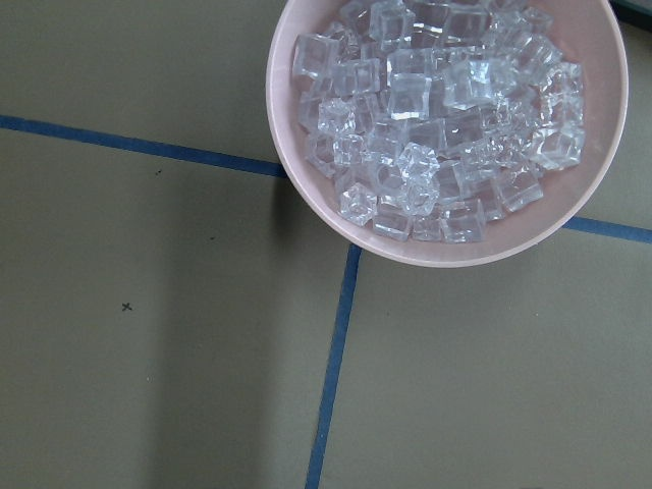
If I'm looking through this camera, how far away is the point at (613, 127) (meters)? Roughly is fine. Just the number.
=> 0.27
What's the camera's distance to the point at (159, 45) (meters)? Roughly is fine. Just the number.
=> 0.36
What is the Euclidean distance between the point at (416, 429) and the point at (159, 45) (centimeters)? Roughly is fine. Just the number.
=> 36
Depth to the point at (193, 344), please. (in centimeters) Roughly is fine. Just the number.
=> 37
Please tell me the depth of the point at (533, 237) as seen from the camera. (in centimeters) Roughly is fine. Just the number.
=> 27
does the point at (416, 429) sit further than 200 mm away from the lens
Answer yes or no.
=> Yes.
